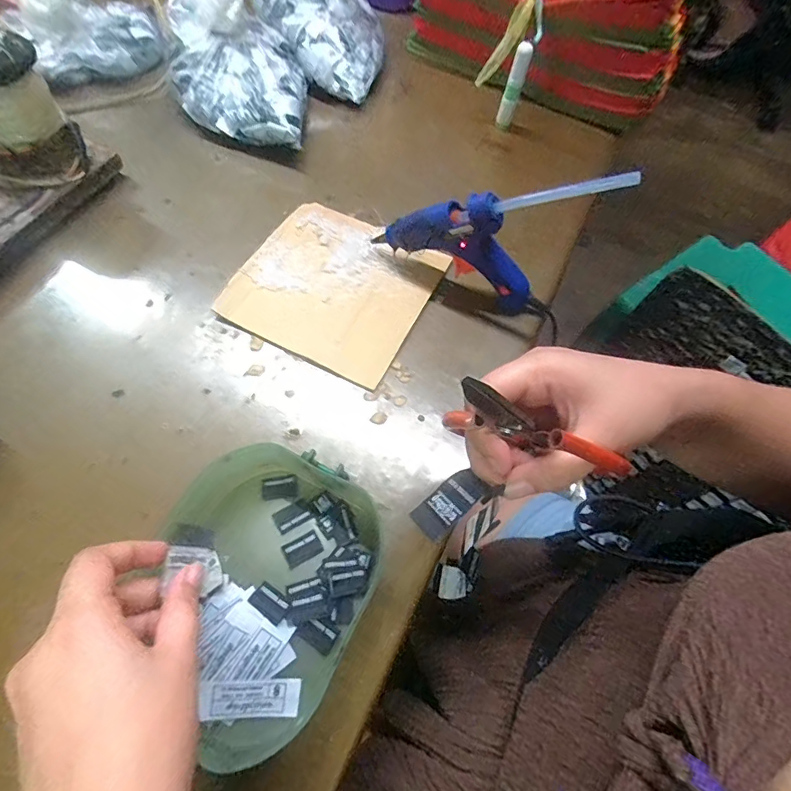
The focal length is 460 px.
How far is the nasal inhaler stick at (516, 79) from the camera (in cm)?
50.3
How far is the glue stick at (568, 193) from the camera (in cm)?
31.5
